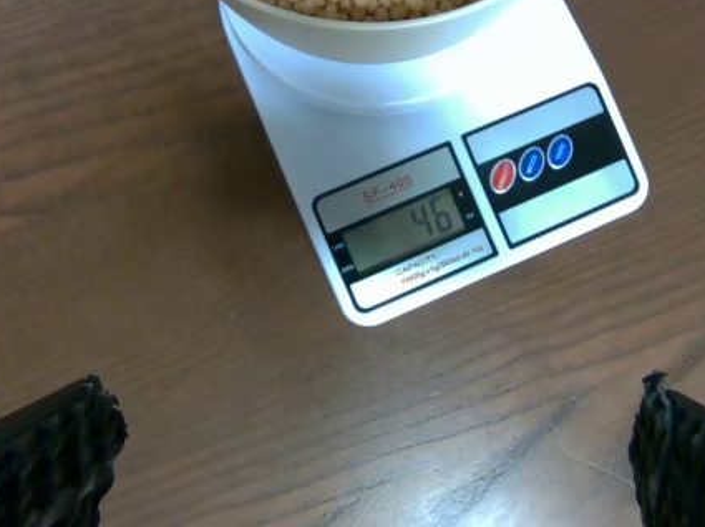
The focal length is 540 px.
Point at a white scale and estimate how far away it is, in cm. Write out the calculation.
Pixel: (460, 161)
Edge pixels: (284, 171), (587, 44)
Size in the image = √((587 − 284)² + (171 − 44)²) = 329 px
True size ≈ 15.1 cm
Depth = focal length × true size ÷ size in the image = 540 × 15.1 ÷ 329 = 24.8 cm
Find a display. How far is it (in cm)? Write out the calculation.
Pixel: (427, 221)
Edge pixels: (350, 252), (456, 209)
Size in the image = √((456 − 350)² + (252 − 209)²) = 114 px
True size ≈ 5.1 cm
Depth = focal length × true size ÷ size in the image = 540 × 5.1 ÷ 114 = 24.2 cm
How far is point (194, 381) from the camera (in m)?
0.246
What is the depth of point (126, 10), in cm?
27.2
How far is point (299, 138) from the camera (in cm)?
24.0
